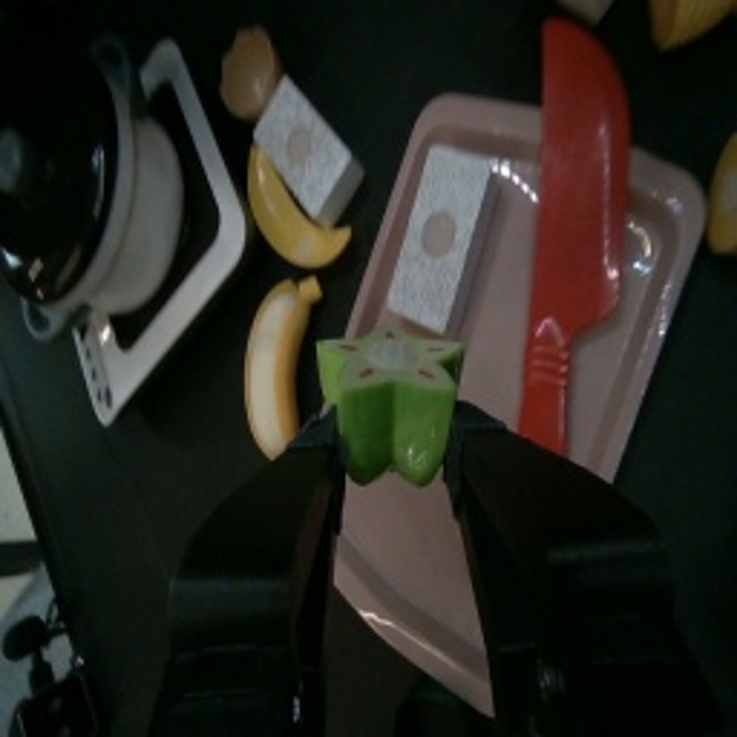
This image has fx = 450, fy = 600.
Where in the image can you see the red knife? -> [580, 202]
